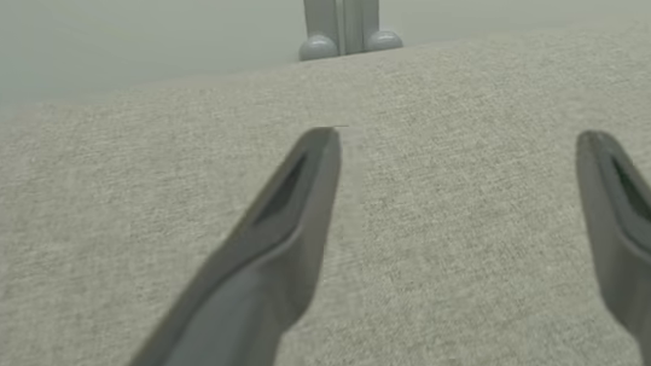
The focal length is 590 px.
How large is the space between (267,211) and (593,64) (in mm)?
254

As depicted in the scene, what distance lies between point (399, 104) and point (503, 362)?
0.459ft

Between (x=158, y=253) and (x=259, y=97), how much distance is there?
0.355 feet

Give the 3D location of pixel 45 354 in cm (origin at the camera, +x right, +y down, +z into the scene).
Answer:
(-7.3, 4.5, 17.7)

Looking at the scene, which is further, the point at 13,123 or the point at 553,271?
the point at 13,123

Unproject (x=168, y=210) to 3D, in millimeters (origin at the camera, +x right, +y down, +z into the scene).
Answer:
(-53, 9, 220)

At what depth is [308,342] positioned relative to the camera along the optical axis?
0.553 ft

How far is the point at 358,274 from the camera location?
185 millimetres

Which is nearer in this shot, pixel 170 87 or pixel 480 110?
pixel 480 110

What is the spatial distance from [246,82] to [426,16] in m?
0.372

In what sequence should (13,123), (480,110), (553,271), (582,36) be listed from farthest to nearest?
(582,36) > (13,123) > (480,110) > (553,271)

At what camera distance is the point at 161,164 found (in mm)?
244

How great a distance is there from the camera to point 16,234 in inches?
8.57

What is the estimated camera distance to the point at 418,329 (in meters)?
0.167

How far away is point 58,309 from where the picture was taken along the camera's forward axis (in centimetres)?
18.9

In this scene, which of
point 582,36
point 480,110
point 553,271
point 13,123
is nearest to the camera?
point 553,271

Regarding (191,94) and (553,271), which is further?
(191,94)

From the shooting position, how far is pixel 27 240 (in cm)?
21.5

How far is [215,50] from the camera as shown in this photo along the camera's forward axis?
2.001ft

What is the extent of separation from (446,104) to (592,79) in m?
0.078

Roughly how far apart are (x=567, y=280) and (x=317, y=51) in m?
0.486

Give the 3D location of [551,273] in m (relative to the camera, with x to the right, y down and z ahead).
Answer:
(0.069, 0.028, 0.176)

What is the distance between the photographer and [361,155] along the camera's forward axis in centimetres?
23.5
